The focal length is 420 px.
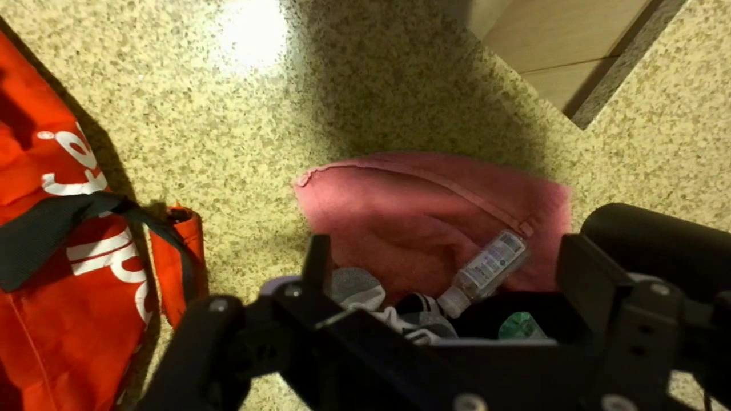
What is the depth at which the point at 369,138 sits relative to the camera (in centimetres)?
38.2

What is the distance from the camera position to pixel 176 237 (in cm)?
34.5

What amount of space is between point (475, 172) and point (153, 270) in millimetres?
306

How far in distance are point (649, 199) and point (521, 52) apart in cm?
46.7

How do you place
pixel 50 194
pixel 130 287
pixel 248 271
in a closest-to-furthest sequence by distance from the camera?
1. pixel 50 194
2. pixel 130 287
3. pixel 248 271

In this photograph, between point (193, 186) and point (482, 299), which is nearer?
point (193, 186)

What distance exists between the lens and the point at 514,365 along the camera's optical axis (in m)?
0.089

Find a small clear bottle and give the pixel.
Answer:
[485, 268]

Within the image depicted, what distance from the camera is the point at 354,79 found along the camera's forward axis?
1.212 ft

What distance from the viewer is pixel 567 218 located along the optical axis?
420mm

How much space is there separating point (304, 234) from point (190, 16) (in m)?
0.206

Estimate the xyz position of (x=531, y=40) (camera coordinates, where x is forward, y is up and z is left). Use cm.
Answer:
(79.4, 31.5, -31.0)

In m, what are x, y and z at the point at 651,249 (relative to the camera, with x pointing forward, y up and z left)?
(0.348, -0.036, -0.235)

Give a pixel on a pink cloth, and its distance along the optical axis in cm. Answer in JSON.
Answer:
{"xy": [400, 205], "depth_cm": 39.0}

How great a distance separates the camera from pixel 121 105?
347 millimetres

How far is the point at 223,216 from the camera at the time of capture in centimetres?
37.8

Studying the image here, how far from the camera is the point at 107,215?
0.314m

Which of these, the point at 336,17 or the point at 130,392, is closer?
the point at 336,17

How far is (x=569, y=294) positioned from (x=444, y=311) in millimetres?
256
